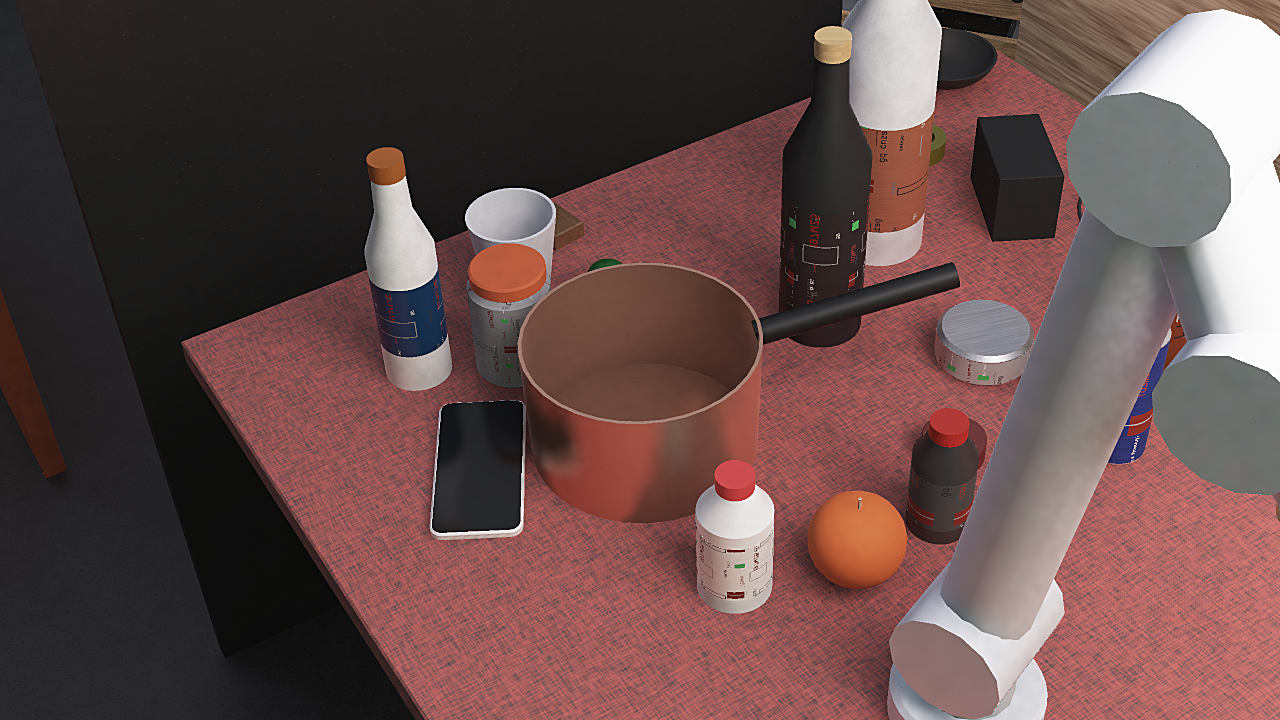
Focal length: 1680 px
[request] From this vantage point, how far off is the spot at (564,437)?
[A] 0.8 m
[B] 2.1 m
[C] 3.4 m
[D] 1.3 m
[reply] D
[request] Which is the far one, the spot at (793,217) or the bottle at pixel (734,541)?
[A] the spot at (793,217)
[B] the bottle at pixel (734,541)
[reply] A
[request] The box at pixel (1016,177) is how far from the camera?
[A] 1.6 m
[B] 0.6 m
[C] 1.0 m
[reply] A
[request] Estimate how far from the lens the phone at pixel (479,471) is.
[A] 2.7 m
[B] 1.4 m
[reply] B
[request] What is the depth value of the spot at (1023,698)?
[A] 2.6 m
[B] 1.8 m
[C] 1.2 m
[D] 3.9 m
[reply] C
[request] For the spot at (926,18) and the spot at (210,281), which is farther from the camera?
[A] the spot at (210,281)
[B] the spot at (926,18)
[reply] A
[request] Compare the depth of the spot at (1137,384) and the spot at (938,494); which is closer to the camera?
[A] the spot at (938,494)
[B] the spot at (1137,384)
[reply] B
